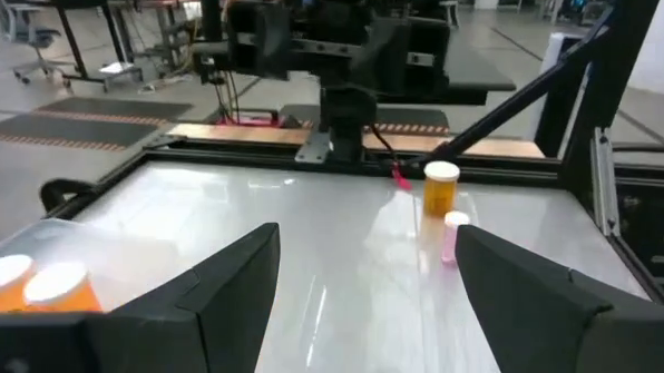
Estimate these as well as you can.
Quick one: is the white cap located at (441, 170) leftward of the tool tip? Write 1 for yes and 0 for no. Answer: 0
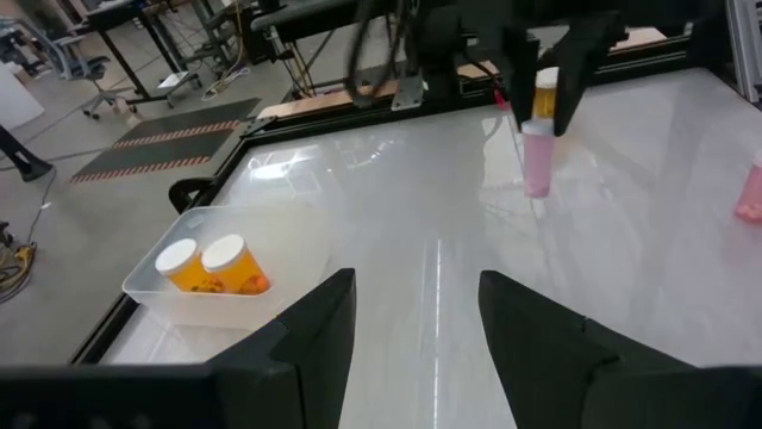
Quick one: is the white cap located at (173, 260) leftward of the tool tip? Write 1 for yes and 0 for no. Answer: 1
